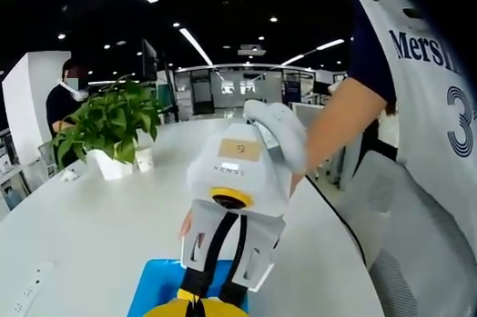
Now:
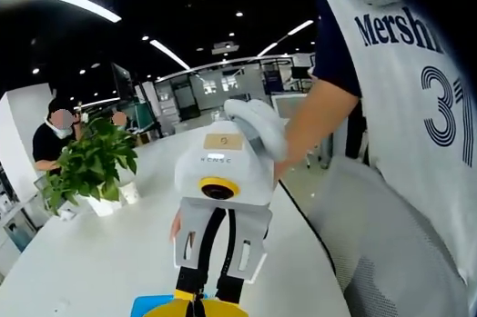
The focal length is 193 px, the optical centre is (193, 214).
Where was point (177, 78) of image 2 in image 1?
[198, 72]
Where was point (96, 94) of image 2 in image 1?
[115, 72]
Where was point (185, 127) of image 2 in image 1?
[200, 118]
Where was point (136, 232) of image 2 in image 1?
[147, 198]
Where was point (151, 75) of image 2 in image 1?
[173, 64]
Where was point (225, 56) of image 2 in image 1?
[249, 59]
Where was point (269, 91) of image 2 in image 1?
[287, 101]
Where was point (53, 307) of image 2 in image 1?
[36, 266]
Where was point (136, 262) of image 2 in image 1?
[145, 226]
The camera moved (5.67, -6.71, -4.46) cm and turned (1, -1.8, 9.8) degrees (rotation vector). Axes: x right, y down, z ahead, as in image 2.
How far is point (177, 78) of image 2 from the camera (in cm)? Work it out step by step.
In image 1: (198, 72)
Lens distortion: too large to triangulate
Estimated depth ≈ 487.2 cm
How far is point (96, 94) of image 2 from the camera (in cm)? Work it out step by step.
In image 1: (115, 72)
Lens distortion: too large to triangulate
Estimated depth ≈ 410.2 cm
